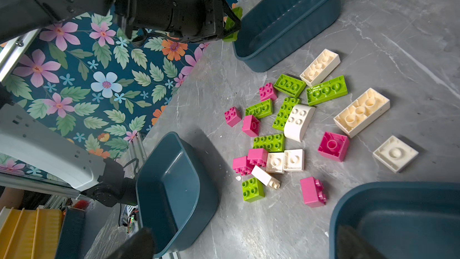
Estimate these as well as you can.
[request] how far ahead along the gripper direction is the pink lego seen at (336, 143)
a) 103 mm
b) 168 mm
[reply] b) 168 mm
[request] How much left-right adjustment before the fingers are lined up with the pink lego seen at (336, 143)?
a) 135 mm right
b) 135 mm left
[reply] a) 135 mm right
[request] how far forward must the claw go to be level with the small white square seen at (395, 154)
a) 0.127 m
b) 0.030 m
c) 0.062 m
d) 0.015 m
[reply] a) 0.127 m
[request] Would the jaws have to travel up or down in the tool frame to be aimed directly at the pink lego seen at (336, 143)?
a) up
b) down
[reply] b) down
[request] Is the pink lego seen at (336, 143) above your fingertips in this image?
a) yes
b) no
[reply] a) yes
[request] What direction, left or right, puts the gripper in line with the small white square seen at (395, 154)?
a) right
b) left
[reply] a) right
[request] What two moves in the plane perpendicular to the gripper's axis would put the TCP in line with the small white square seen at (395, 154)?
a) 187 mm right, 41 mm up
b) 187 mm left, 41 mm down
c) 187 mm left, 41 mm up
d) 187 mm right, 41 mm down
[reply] d) 187 mm right, 41 mm down
